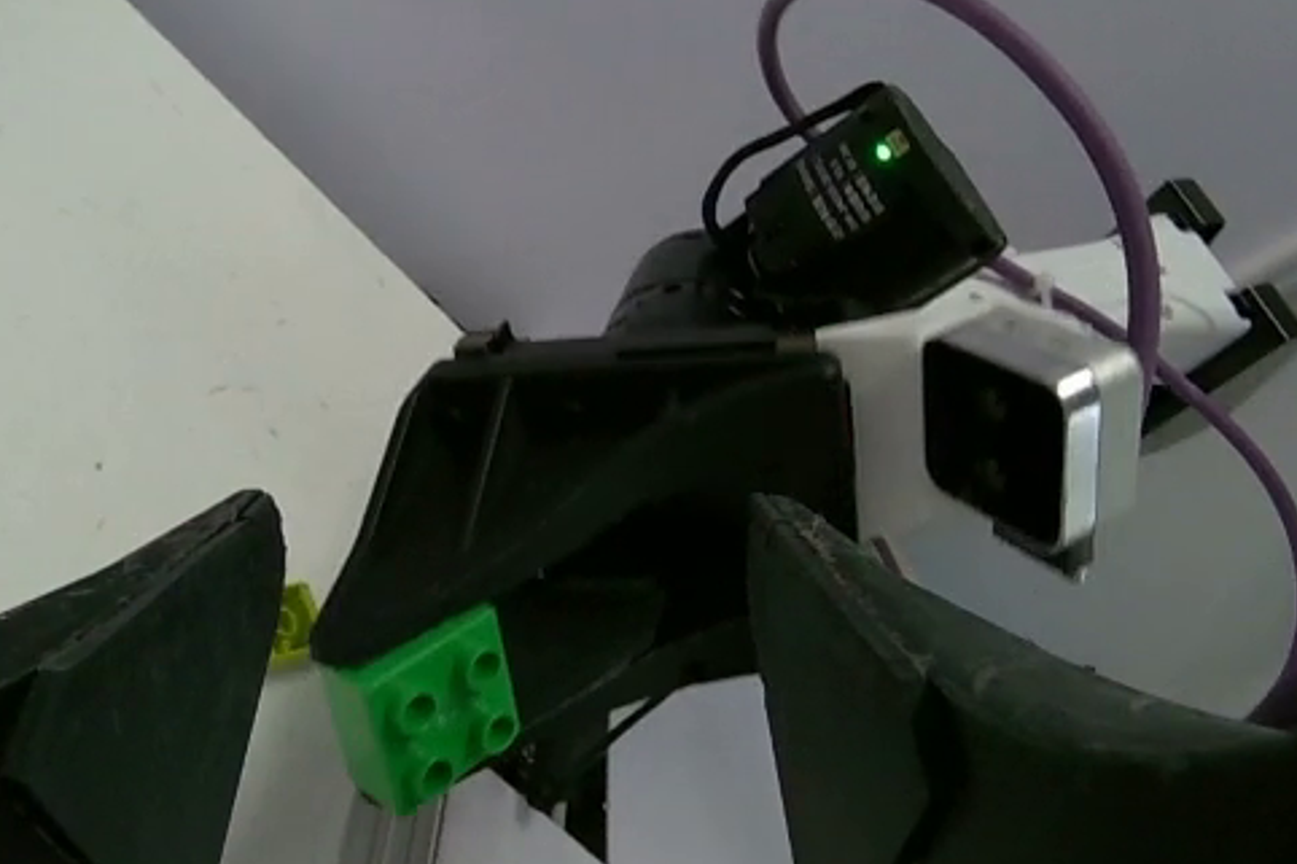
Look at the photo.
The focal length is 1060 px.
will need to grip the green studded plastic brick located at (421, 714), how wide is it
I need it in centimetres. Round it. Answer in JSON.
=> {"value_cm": 4}
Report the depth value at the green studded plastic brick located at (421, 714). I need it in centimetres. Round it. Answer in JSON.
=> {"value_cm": 20}
